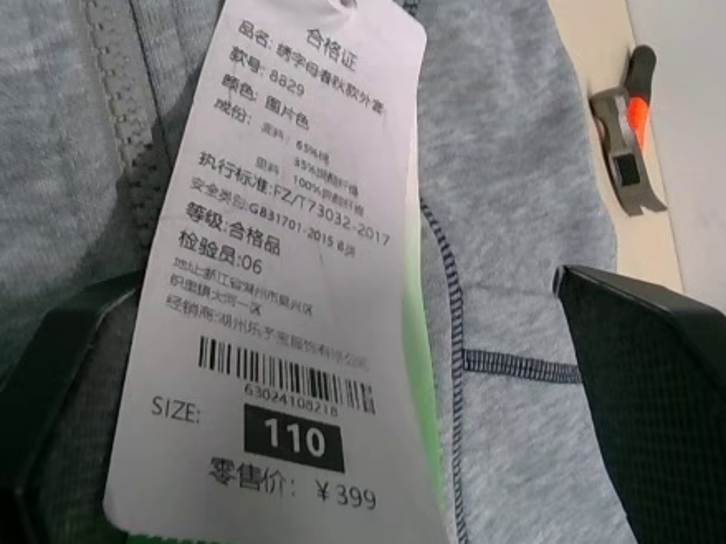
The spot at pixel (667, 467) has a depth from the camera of 7.9 cm.
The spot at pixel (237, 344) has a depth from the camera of 8.1 cm.
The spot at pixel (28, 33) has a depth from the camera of 7.9 cm.
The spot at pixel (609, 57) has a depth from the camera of 45.5 cm.
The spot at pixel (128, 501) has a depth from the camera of 6.7 cm.
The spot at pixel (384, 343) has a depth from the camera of 10.4 cm.
